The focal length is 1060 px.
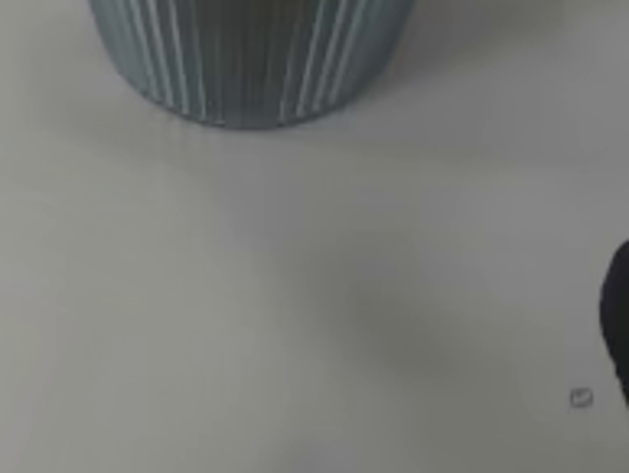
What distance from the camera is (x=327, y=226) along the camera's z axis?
23.0 centimetres

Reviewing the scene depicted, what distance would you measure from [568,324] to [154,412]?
8.7cm

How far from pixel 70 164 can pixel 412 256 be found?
0.251 feet

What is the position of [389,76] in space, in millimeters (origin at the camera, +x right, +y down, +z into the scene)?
(16, -35, 244)

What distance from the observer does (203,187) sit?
0.231m

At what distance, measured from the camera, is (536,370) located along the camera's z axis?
22.4 centimetres

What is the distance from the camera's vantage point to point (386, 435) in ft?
0.709

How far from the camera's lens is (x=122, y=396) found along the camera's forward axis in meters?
0.213

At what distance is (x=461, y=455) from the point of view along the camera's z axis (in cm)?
21.6

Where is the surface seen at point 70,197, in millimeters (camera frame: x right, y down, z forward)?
(-54, -9, 227)

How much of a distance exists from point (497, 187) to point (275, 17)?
0.071 metres

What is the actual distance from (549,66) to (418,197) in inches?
1.70

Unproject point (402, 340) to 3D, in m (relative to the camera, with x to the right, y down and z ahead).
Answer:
(0.017, 0.022, 0.223)

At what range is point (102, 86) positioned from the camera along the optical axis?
23.7 centimetres

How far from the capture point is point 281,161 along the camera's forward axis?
0.770ft

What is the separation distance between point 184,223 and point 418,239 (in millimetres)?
50

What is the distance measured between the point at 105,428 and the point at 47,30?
0.093 meters

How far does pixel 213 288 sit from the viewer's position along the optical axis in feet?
0.733
